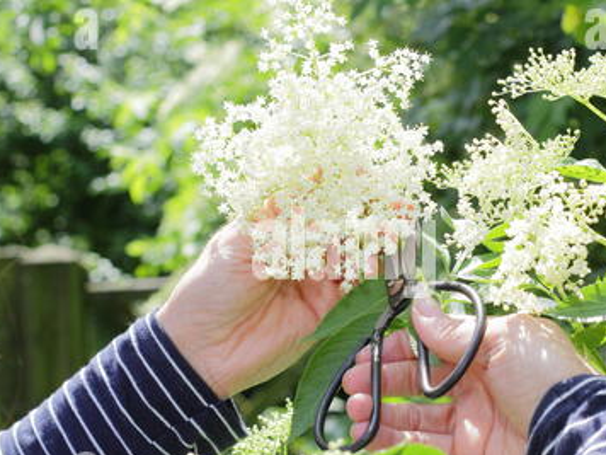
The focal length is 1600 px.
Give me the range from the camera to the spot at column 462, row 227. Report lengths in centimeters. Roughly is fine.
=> 110 cm
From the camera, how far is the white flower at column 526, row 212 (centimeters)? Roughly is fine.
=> 105 cm
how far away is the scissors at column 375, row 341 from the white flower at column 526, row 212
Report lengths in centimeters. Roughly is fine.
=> 14 cm
